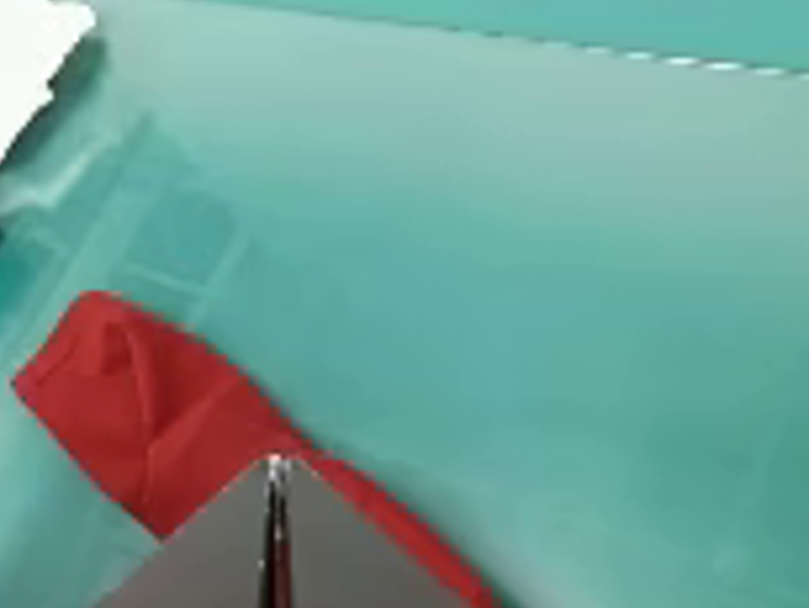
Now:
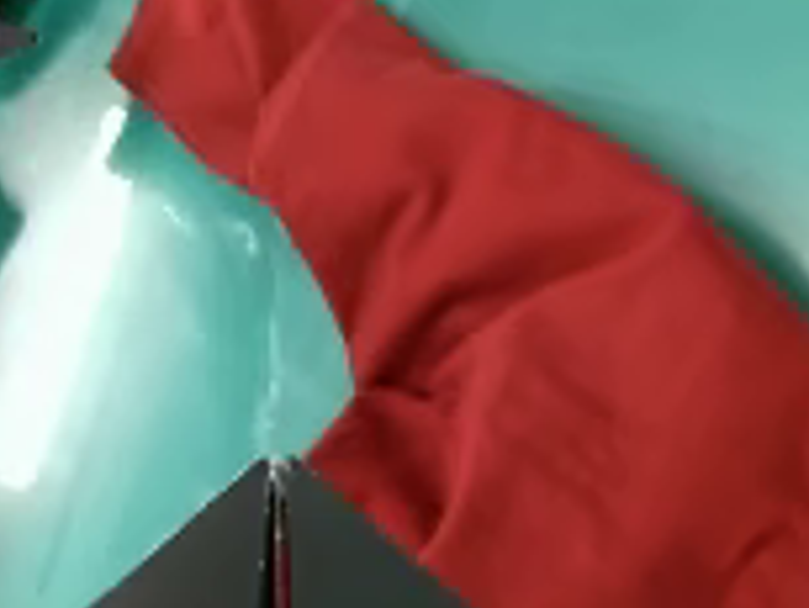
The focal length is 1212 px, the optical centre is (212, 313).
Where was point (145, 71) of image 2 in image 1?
[44, 396]
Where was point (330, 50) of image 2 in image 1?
[214, 412]
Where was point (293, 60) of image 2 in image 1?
[179, 413]
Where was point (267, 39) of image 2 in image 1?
[160, 392]
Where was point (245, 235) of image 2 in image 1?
[116, 546]
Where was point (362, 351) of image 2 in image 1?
out of view
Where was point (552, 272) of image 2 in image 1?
out of view
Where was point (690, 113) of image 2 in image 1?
[479, 513]
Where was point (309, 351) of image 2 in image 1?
out of view
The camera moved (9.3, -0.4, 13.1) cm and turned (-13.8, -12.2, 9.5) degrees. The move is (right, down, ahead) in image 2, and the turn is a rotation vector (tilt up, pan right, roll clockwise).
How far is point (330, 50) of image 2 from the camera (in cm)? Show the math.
Same point in image 1: (214, 412)
Lens distortion: small
With the camera's turn undone = (214, 412) rotated by (13.8, 12.2, -9.5) degrees = (470, 93)
Shift in x = 470 - 330 = 140 px
Pixels from centre = 470 - 212 = 258 px
Depth = (focal length * move right - pixels from centre * move ahead) / shift = (1212 * 9.3 - 258 * 13.1) / 140 = (11271.6 - 3379.8) / 140 = 7891.8 / 140 = 56.4 cm
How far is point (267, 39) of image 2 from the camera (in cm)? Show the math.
Same point in image 1: (160, 392)
Lens distortion: small
With the camera's turn undone = (160, 392) rotated by (13.8, 12.2, -9.5) degrees = (411, 83)
Shift in x = 411 - 267 = 144 px
Pixels from centre = 411 - 212 = 199 px
Depth = (focal length * move right - pixels from centre * move ahead) / shift = (1212 * 9.3 - 199 * 13.1) / 144 = (11271.6 - 2606.9) / 144 = 8664.7 / 144 = 60.2 cm
